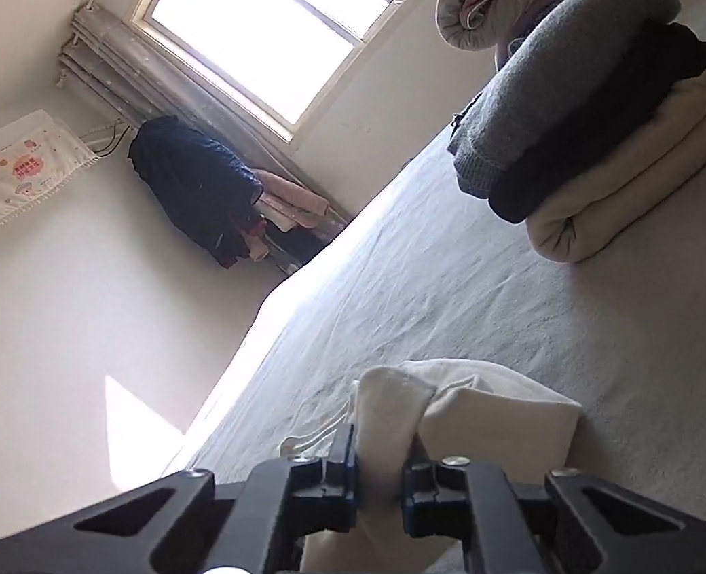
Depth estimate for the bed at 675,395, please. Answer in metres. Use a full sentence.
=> Measured from the camera, the bed at 675,395 is 0.18 m away.
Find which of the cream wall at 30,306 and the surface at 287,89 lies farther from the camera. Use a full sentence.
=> Of the two, the cream wall at 30,306 and the surface at 287,89, the farther is the surface at 287,89.
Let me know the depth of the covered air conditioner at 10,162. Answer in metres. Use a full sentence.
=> The picture puts the covered air conditioner at 10,162 at a depth of 2.19 m.
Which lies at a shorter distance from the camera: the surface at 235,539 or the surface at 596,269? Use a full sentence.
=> Between the surface at 235,539 and the surface at 596,269, the one more in the foreground is the surface at 235,539.
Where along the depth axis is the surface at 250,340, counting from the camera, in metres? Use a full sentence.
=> The distance from the camera to the surface at 250,340 is 1.82 m.
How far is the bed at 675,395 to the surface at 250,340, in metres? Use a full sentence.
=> The surface at 250,340 lies at a distance from the bed at 675,395 of about 1.72 m.
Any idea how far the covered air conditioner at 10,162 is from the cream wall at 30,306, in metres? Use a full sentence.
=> The 3D distance between the covered air conditioner at 10,162 and the cream wall at 30,306 comes to 0.83 m.
